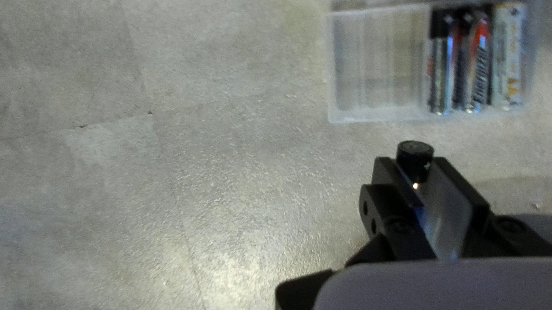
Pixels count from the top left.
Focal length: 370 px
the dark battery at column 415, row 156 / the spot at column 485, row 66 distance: 67 mm
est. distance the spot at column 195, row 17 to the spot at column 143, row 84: 55 mm
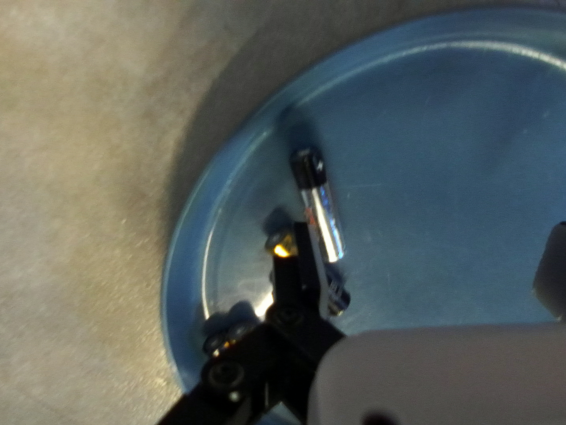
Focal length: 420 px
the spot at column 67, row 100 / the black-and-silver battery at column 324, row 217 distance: 115 mm
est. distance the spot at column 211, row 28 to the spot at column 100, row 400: 199 mm
